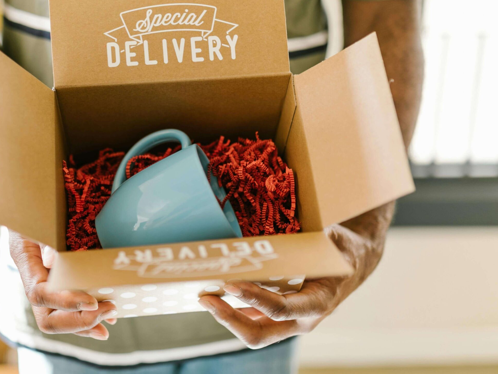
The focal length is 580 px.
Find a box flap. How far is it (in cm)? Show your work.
Location: (199, 263)
Endpoints: (51, 270), (340, 252)
Span in the image = √((340 − 51)² + (270 − 252)²) = 290 px
Actual span ≈ 18.2 cm
Depth = focal length × actual span / span in the image = 580 × 18.2 / 290 = 36.4 cm
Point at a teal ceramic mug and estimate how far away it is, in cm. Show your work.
Location: (165, 200)
Endpoints: (96, 215), (222, 189)
Span in the image = √((222 − 96)² + (215 − 189)²) = 129 px
Actual span ≈ 9.7 cm
Depth = focal length × actual span / span in the image = 580 × 9.7 / 129 = 43.6 cm
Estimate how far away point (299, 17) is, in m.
0.587
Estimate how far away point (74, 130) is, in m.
0.522
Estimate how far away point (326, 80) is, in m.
0.448
